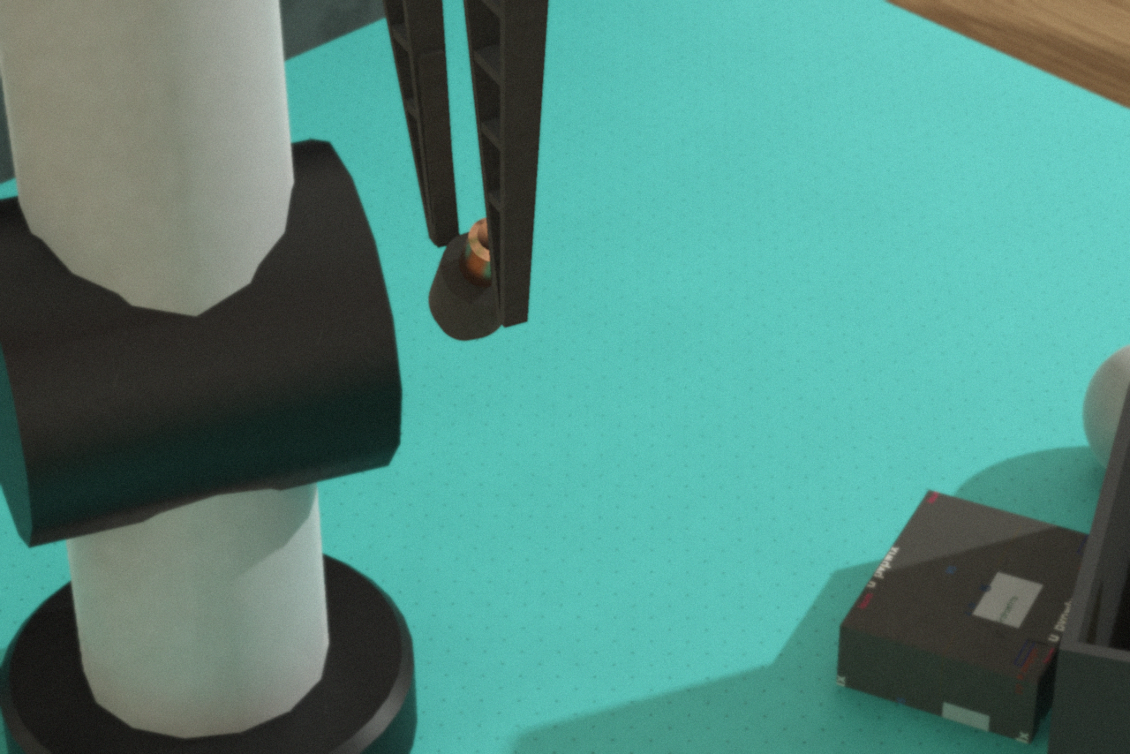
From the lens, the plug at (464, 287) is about 55 cm away.
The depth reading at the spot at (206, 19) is 82 cm.
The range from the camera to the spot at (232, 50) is 83 cm.
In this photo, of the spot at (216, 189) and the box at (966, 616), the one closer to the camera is the spot at (216, 189).
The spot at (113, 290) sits 86 cm from the camera.
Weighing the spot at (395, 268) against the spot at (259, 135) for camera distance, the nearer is the spot at (259, 135).
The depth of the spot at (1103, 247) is 126 cm.
